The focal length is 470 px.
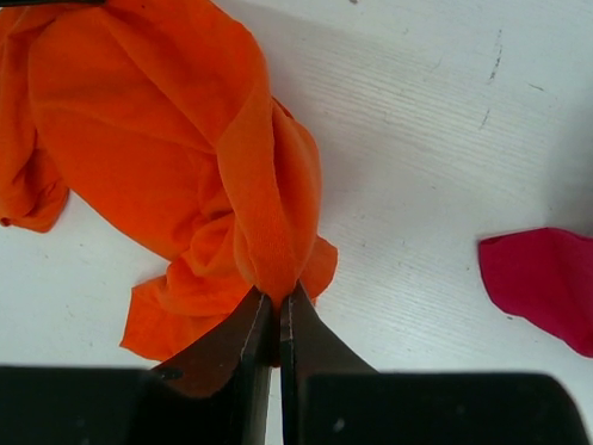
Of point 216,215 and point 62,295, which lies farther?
point 62,295

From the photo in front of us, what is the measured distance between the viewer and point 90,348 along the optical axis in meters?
0.433

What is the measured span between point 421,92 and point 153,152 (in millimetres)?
200

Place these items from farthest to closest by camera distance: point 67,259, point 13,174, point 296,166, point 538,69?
point 67,259 > point 13,174 > point 538,69 > point 296,166

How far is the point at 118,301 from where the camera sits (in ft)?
1.373

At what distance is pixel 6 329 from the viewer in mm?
444

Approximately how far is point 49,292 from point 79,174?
14.5 cm

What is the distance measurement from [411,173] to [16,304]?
1.244 feet

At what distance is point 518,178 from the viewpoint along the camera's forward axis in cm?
34.3

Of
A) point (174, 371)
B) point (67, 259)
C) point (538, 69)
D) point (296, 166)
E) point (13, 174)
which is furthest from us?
point (67, 259)

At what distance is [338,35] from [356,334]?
0.236 m

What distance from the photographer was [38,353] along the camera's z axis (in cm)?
44.3

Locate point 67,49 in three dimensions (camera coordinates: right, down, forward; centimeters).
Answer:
(-16.0, -12.1, 32.8)

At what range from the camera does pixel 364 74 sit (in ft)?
1.139

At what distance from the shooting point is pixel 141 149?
33.8 cm

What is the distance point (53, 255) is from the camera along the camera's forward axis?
0.421 metres

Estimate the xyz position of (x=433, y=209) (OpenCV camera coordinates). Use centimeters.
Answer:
(10.5, -1.0, 35.7)

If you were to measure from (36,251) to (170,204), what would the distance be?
16.7 cm

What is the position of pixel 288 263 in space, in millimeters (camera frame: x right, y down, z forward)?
(-2, 12, 138)

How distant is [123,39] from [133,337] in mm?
244

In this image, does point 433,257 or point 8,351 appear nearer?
point 433,257

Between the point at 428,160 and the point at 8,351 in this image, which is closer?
the point at 428,160

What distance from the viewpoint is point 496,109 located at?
1.104ft
